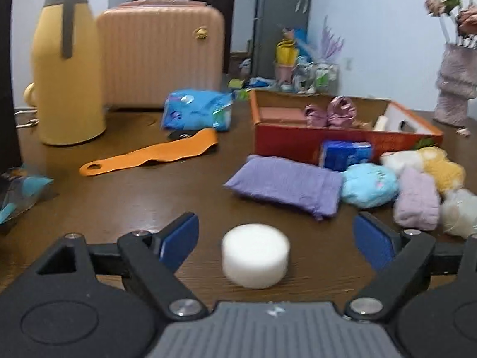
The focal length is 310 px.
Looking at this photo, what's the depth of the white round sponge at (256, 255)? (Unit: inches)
9.6 in or so.
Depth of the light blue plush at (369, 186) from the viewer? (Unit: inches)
Approximately 14.7 in.
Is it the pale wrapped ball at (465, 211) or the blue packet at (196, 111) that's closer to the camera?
The pale wrapped ball, I think.
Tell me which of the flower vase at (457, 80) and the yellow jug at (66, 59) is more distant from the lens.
It's the flower vase.
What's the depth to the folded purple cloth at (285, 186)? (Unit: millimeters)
About 373 mm.
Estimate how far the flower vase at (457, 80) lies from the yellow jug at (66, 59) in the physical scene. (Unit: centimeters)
approx 90.8 cm
